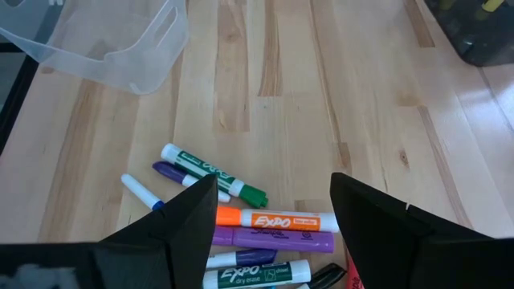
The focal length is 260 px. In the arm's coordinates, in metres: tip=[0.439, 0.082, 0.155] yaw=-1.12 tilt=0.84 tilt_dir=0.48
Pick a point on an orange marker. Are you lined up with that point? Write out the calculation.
Orange marker: at (276, 220)
Going straight down, the gripper lands at: (273, 235)
Error right in the image ≈ 0.003 m
Error up in the image ≈ 0.014 m
Image right, in the arm's axes = (cos(yaw), sin(yaw)) = (cos(-1.12), sin(-1.12)) = (0.436, -0.900)
Image up, in the arm's axes = (-sin(yaw), cos(yaw)) = (0.900, 0.436)
Move = error right * image right + error up * image up = 0.003 * (0.436, -0.900) + 0.014 * (0.900, 0.436) = (0.014, 0.003) m
Goal = tip + move = (0.439, 0.082) + (0.014, 0.003) = (0.453, 0.085) m
Distance to move = sqrt(0.014^2 + 0.003^2) = 0.014 m
Lined up (within 0.02 m)? 0.014 < 0.02, so yes
